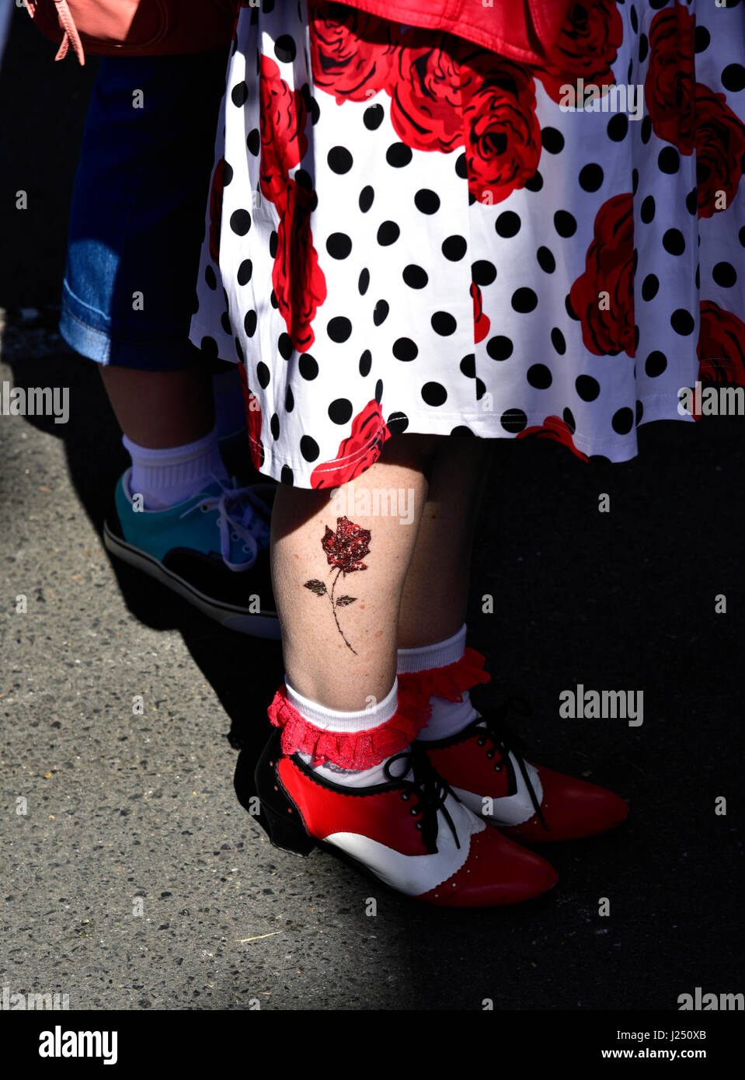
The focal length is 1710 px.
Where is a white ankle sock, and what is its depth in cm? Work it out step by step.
Location: (440, 706)
Opposite edges: (434, 644), (448, 736)
Span in pixels = √((448 − 434)² + (736 − 644)²) = 93 px
True span ≈ 7.5 cm
Distance = focal length × true span / span in pixels = 1710 × 7.5 / 93 = 137.9 cm
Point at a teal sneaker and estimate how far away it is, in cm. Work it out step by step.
Location: (203, 551)
Opposite edges: (115, 499), (272, 592)
Span in pixels = √((272 − 115)² + (592 − 499)²) = 182 px
True span ≈ 17.0 cm
Distance = focal length × true span / span in pixels = 1710 × 17.0 / 182 = 159.7 cm
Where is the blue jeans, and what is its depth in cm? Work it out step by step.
Location: (141, 210)
Opposite edges: (120, 366), (163, 57)
Span in pixels = √((163 − 120)² + (366 − 57)²) = 312 px
True span ≈ 26.6 cm
Distance = focal length × true span / span in pixels = 1710 × 26.6 / 312 = 145.8 cm
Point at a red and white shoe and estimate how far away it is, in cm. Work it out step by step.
Location: (399, 831)
Opposite edges: (255, 778), (551, 886)
Span in pixels = √((551 − 255)² + (886 − 778)²) = 315 px
True span ≈ 24.0 cm
Distance = focal length × true span / span in pixels = 1710 × 24.0 / 315 = 130.3 cm
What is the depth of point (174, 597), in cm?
163.3
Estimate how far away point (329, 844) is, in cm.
134.0
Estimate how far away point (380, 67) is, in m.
1.088
